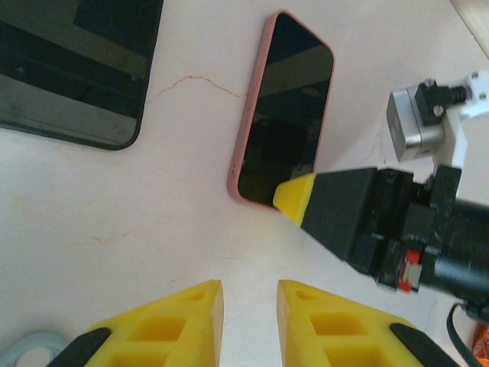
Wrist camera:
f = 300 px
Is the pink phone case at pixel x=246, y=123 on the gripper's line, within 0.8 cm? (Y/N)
N

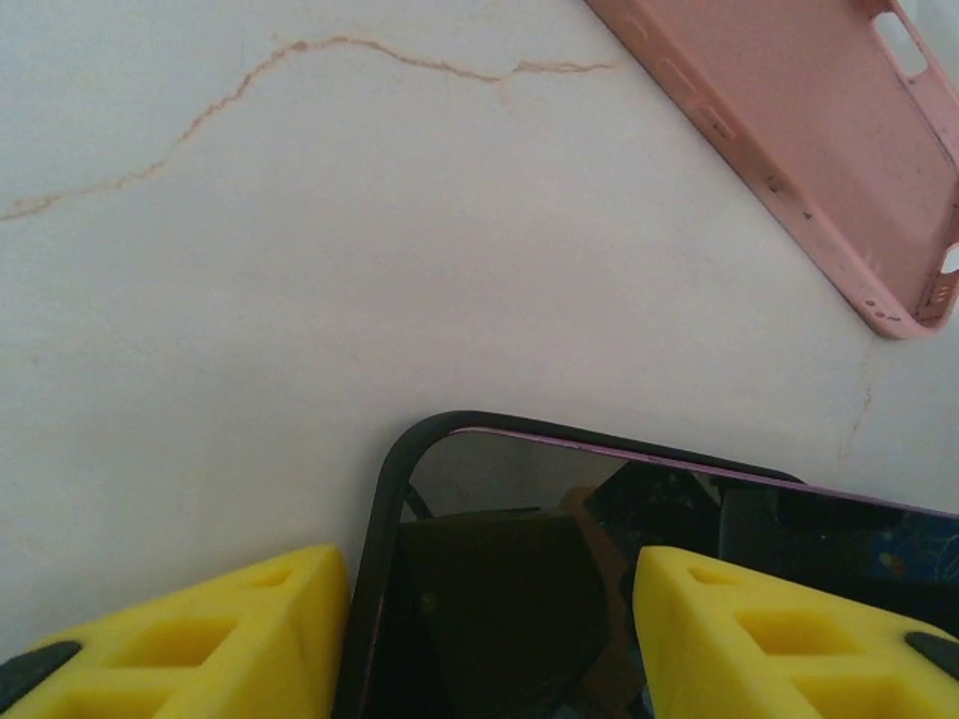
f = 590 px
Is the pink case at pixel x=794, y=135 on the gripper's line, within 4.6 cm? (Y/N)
N

